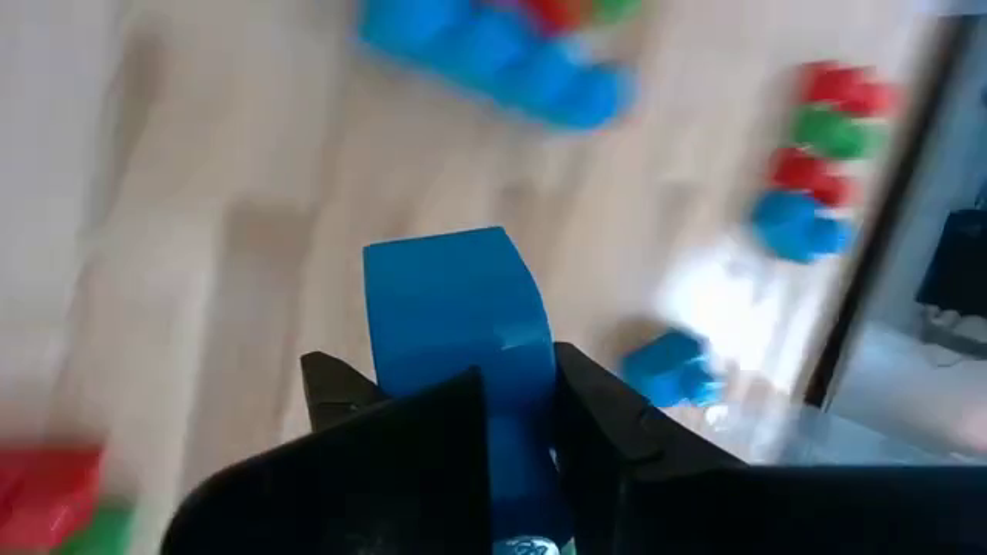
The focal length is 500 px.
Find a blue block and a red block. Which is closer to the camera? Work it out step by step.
Blue block: pixel (666, 369), depth ≈ 36.2 cm
Red block: pixel (50, 477), depth ≈ 22.5 cm
Compare the depths: 22.5 < 36.2
Closer: red block
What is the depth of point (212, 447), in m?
0.26
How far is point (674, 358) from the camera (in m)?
0.37
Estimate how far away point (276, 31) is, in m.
0.24
